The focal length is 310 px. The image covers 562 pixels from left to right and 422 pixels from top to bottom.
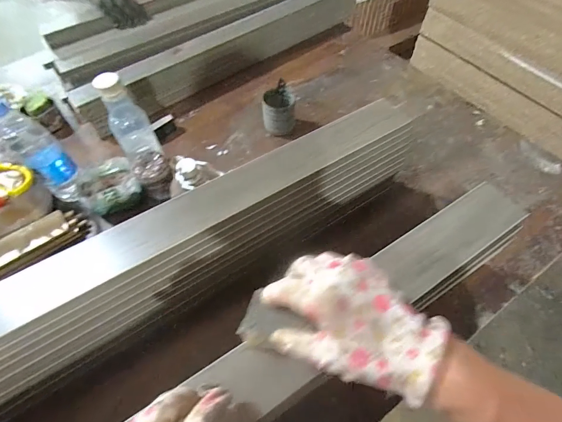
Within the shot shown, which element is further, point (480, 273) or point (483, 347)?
point (483, 347)

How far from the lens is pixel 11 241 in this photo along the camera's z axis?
54.7cm

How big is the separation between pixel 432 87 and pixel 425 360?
773 mm

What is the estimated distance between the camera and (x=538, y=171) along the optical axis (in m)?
0.619

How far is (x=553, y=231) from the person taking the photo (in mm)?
568

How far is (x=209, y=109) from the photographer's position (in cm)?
76.7

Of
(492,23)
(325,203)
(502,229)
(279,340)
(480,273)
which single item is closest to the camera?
(279,340)

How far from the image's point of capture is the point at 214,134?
2.338 feet

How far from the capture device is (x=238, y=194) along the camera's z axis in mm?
409

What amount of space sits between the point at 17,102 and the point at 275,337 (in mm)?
891

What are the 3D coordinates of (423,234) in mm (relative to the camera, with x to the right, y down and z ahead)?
(164, 27, 361)

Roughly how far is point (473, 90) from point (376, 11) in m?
0.930

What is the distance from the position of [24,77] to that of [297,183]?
853 millimetres

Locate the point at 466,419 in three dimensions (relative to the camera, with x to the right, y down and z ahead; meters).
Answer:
(0.118, 0.133, 0.200)

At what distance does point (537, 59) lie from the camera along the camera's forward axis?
126.0 centimetres

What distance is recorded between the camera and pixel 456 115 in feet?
2.365

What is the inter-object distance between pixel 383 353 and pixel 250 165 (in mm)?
273

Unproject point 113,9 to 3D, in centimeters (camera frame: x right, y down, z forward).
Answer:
(-41.5, -49.7, 77.5)

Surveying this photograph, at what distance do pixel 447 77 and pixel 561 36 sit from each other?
0.458 metres

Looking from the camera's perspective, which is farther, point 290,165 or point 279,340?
point 290,165

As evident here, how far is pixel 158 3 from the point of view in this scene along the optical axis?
0.831 m

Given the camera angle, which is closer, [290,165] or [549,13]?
[290,165]

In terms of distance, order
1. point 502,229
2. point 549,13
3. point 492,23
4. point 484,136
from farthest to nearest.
point 492,23
point 549,13
point 484,136
point 502,229
